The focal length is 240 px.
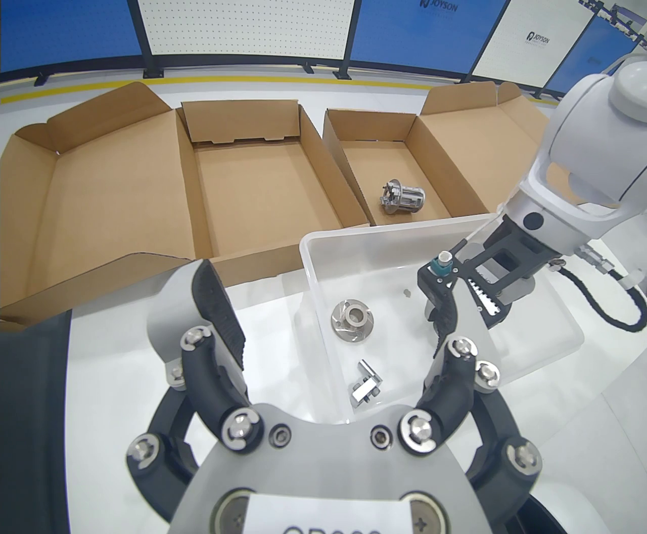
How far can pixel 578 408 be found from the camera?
0.309 meters

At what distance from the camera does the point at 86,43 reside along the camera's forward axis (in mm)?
1166

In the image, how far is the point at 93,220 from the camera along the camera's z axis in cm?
29.8

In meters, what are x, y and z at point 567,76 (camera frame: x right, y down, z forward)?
(2.890, -2.267, 2.464)

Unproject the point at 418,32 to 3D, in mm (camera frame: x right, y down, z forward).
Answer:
(730, -1788, 1709)

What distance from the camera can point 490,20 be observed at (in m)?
1.697

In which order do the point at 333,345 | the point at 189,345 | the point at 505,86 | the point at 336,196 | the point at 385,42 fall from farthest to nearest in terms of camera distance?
1. the point at 385,42
2. the point at 505,86
3. the point at 336,196
4. the point at 333,345
5. the point at 189,345

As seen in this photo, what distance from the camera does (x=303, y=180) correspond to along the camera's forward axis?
1.443 ft

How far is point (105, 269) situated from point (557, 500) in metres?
0.573

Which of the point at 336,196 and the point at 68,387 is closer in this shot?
the point at 68,387

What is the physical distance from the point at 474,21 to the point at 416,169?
229.8 centimetres

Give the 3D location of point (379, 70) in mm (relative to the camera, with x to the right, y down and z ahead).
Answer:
(493, -1685, 1980)

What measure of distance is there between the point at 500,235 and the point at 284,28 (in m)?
2.048

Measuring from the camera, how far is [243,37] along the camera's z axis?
1466mm

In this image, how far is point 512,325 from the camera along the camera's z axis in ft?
1.146

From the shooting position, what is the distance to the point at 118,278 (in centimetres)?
24.6

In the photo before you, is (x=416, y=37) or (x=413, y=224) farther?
(x=416, y=37)

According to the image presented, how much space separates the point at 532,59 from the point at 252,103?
338.0cm

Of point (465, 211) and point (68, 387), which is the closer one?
point (68, 387)

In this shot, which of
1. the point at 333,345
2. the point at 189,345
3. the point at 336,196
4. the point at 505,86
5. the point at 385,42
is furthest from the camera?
the point at 385,42

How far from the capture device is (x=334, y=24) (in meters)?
1.563

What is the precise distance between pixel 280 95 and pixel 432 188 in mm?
1500

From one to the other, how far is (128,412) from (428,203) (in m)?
0.547
